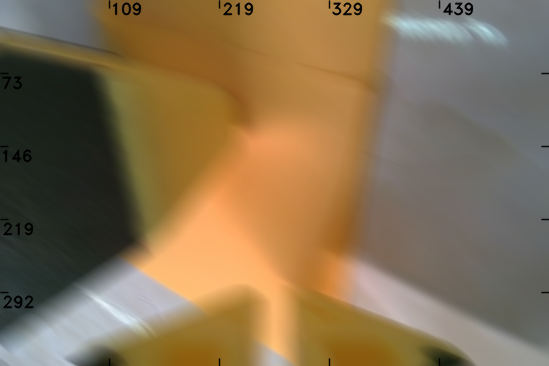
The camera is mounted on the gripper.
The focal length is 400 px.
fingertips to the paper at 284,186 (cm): 3.2
